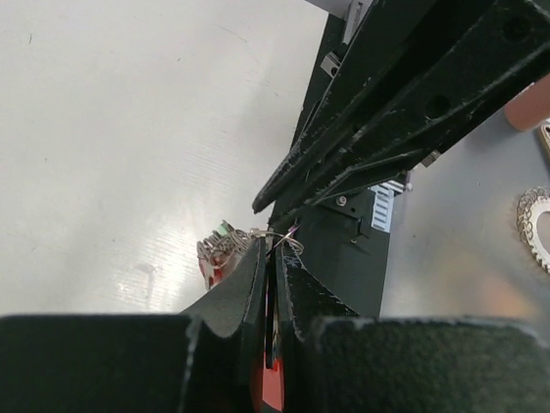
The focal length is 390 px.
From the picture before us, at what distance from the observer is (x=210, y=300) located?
8.6cm

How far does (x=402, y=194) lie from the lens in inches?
21.64

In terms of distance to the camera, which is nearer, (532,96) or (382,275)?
(382,275)

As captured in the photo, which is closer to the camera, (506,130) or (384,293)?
(384,293)

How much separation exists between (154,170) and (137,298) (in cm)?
14.6

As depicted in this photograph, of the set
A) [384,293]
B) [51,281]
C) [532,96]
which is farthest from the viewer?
[532,96]

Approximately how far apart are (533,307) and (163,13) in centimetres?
67.6

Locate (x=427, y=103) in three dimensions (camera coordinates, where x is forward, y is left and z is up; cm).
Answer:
(14.0, -5.6, 3.8)

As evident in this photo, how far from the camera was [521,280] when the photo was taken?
1.872 feet

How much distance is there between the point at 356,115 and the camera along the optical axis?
158 mm

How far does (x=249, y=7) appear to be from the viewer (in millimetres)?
575

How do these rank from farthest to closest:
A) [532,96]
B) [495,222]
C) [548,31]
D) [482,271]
[532,96] → [495,222] → [482,271] → [548,31]

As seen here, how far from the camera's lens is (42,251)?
0.383 m

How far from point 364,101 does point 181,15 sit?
1.541ft

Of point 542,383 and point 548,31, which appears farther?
point 548,31

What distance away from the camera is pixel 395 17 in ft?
0.447

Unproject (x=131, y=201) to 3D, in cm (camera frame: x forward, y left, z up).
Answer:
(42.7, 15.9, 0.6)

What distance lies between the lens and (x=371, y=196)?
52.6 centimetres

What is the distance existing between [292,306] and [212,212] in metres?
0.379

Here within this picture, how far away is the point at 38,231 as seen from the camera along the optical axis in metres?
0.387

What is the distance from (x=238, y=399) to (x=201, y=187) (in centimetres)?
40.7

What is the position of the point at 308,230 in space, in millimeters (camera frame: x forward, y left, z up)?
(479, -41, -29)

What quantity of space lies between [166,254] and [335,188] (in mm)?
288
